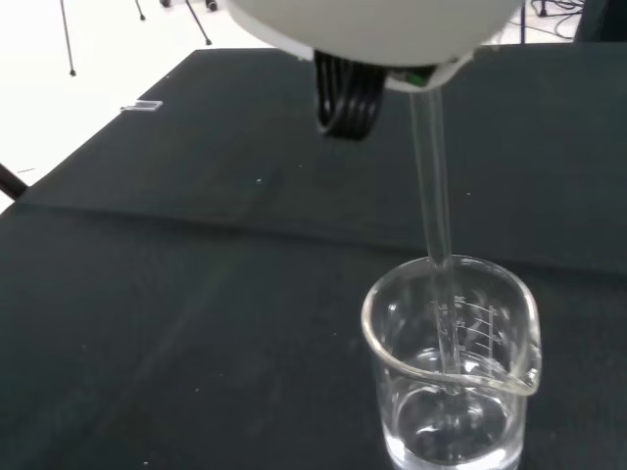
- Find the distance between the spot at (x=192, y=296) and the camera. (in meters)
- Approximately 0.414 m.
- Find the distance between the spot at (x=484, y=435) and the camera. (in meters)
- Approximately 0.257 m.
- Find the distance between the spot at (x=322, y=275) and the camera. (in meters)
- Approximately 0.409 m.
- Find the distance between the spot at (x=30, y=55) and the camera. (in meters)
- Approximately 3.062 m.
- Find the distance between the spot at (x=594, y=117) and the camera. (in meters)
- Approximately 0.505 m.
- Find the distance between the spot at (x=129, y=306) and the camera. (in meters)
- Approximately 0.416 m.
